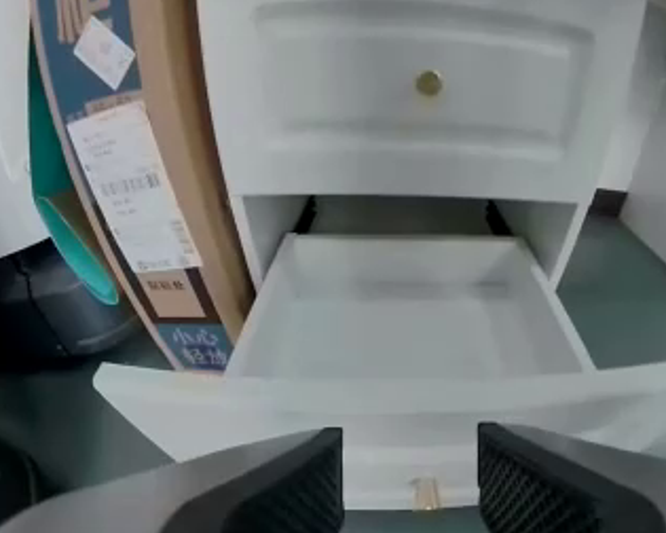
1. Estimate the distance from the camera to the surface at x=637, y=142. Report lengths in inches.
roughly 26.2 in
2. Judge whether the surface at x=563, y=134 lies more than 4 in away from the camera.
yes
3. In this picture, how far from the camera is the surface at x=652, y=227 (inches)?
roughly 25.6 in
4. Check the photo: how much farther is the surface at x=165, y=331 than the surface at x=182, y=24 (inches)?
roughly 7.8 in
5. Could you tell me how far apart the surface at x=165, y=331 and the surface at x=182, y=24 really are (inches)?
roughly 14.4 in
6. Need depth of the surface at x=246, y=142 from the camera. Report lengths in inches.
roughly 11.5 in
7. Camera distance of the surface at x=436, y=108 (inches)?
roughly 9.7 in
